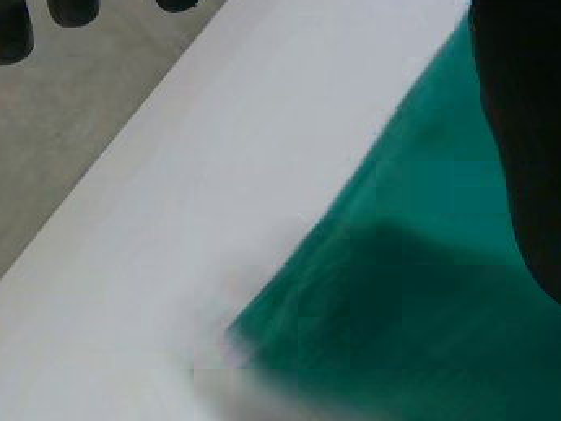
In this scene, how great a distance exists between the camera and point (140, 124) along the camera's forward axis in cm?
63.4

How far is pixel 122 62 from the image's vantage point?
2.202ft

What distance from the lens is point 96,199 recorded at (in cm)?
59.0

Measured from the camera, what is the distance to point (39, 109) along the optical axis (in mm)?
636

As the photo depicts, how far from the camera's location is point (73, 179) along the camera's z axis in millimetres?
662

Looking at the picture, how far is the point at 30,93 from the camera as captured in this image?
629 mm

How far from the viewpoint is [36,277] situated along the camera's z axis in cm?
56.9

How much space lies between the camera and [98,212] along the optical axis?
0.564 meters

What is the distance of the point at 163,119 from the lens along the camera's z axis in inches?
23.43
